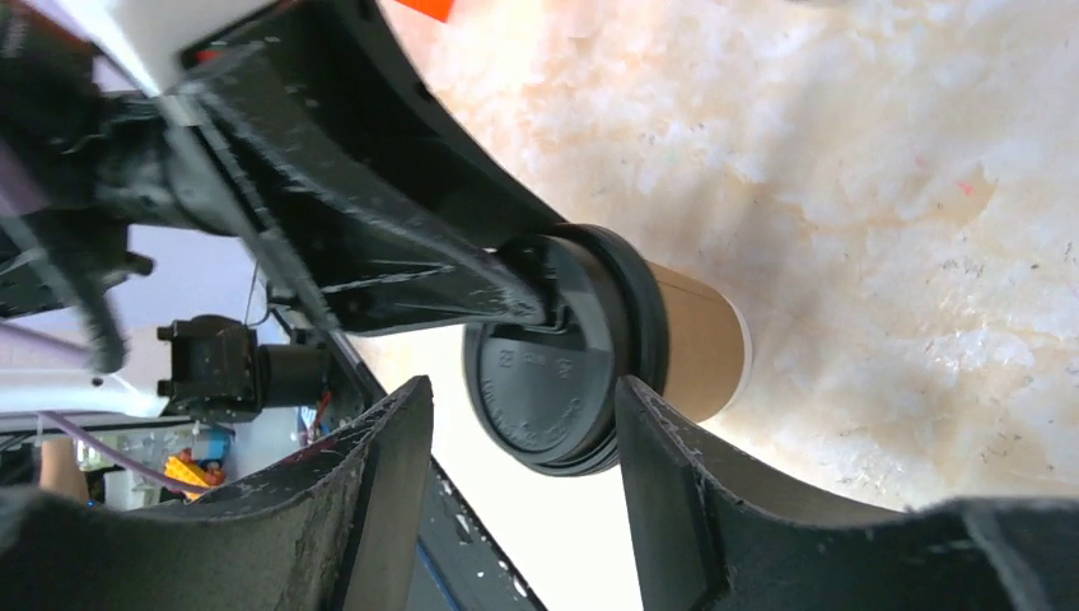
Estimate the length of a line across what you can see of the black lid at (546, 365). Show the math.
Real size ≈ 7.8 cm
Opposite edges: (536, 470), (559, 238)
Size in the image = √((559 - 536)² + (470 - 238)²) = 233 px
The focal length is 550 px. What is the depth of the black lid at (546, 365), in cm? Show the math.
Distance = focal length × real size / size in the image = 550 × 7.8 / 233 = 18.4 cm
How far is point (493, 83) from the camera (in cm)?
38.7
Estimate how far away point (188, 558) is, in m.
0.045
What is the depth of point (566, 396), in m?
0.176
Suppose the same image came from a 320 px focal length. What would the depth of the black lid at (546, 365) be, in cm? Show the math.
Distance = focal length × real size / size in the image = 320 × 7.8 / 233 = 10.7 cm
